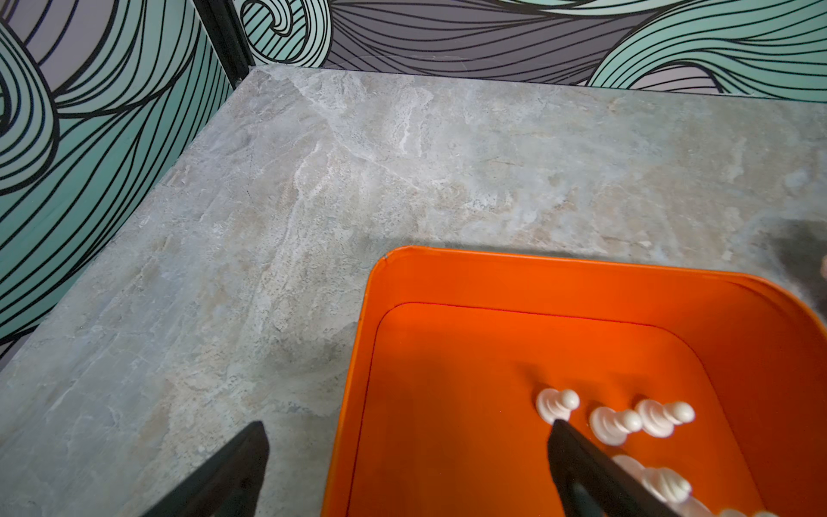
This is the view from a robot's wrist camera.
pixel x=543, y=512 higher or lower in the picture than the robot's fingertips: Lower
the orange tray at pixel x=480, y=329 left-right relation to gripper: Right
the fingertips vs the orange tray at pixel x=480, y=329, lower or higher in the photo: Lower
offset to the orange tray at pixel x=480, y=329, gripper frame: 4.5 cm right, then 2.1 cm down, then 7.5 cm forward
